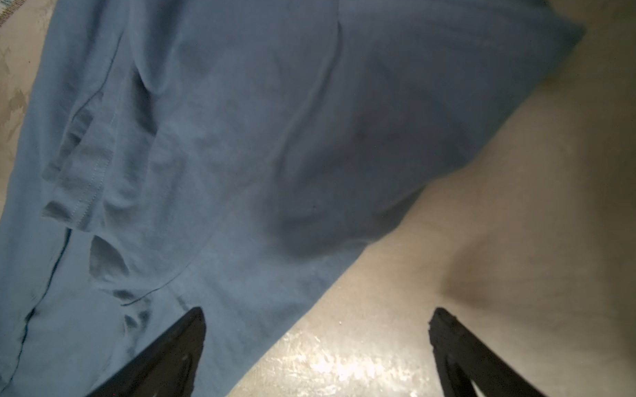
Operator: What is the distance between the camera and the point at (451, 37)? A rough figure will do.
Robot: Looks like 0.10 m.
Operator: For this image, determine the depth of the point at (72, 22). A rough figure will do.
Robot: About 0.19 m from the camera.
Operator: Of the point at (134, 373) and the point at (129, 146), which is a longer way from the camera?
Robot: The point at (129, 146).
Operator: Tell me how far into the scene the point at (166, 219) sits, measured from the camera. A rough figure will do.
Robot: Somewhere near 0.16 m.
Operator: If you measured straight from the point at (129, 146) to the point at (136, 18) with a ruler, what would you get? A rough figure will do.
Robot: Just about 0.08 m.
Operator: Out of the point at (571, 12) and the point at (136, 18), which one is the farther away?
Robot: The point at (136, 18) is farther.
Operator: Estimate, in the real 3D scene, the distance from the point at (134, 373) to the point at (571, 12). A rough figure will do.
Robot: That's roughly 0.18 m.
